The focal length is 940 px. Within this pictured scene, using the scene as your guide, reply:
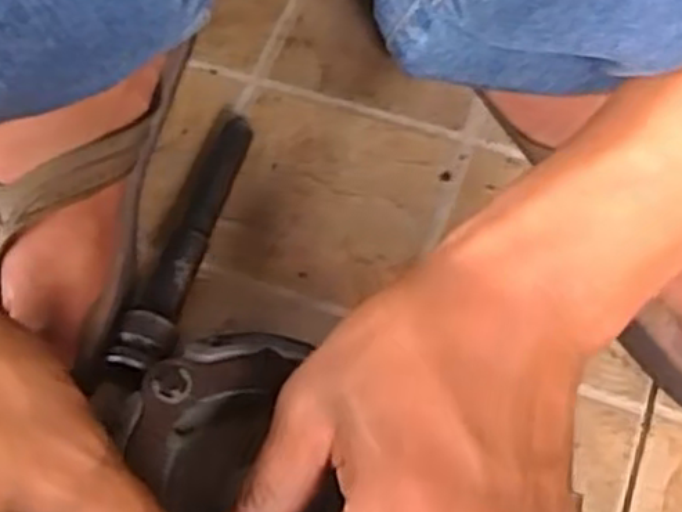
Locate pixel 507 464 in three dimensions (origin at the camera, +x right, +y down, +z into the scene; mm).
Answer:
(45, 58, 261)

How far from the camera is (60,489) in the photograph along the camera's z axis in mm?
244

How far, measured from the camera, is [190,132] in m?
0.433

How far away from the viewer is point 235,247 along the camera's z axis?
0.394 meters

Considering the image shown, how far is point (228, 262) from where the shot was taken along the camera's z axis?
390mm

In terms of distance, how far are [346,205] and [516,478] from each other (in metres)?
0.175

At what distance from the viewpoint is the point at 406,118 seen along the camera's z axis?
43.7 centimetres

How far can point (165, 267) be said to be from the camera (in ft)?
1.219

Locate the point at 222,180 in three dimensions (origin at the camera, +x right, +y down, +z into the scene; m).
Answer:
(-0.051, -0.031, 0.401)

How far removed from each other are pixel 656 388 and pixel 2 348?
0.809ft

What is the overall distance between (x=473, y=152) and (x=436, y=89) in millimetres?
36

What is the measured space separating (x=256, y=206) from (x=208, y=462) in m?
0.119

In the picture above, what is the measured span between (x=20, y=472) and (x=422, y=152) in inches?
9.68

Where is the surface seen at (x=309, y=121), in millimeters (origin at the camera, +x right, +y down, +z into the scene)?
(-16, -60, 434)

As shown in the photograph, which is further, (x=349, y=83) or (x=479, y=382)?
(x=349, y=83)

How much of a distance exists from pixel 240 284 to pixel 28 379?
145 mm

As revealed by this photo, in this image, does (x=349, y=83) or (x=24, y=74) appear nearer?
(x=24, y=74)

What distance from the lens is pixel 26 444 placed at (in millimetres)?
240

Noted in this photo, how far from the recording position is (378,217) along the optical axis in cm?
40.7

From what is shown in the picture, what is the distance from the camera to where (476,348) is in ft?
0.878
